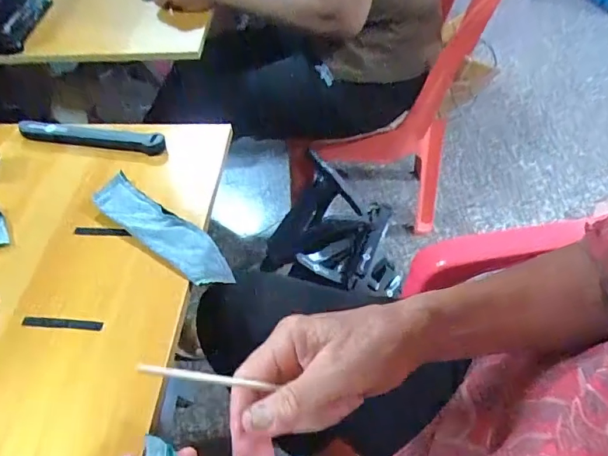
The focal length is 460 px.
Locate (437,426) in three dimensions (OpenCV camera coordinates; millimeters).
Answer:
(122, 182, 418)

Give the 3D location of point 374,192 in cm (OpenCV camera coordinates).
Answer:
(19.3, -9.7, 125.6)

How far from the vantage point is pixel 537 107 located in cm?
156.8

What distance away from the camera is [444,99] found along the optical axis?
89.1 centimetres

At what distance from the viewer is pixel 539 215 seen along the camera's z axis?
1.208 meters

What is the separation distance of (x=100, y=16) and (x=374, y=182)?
77.0 centimetres

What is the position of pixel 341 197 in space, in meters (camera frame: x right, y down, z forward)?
(0.075, -0.061, 0.927)

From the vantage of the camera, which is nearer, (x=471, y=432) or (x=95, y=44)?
(x=471, y=432)

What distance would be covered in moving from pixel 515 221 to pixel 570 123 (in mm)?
528

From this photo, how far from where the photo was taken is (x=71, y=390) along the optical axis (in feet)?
1.402

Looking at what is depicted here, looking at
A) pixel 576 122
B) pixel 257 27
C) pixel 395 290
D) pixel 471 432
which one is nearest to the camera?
pixel 471 432

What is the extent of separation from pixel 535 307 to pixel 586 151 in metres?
1.266

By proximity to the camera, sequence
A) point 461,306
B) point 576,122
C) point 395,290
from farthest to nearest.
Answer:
point 576,122 > point 395,290 > point 461,306

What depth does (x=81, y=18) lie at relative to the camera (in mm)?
846

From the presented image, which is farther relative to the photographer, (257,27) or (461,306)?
(257,27)

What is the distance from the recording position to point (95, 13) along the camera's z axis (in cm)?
83.3

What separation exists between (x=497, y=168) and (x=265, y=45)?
0.809 meters

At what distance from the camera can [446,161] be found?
1333mm

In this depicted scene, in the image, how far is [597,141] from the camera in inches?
55.39

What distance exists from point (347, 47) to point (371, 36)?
0.044 meters

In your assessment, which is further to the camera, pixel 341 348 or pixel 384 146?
pixel 384 146

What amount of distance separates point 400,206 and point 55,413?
97.7 cm

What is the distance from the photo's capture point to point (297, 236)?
1007mm
